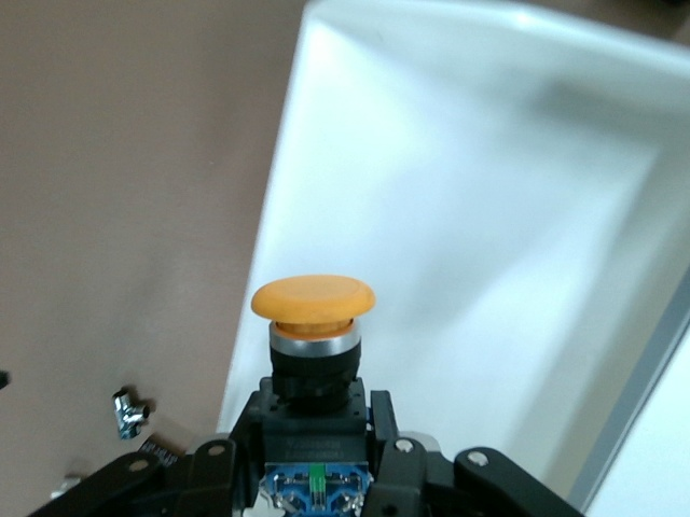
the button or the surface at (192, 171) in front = The button.
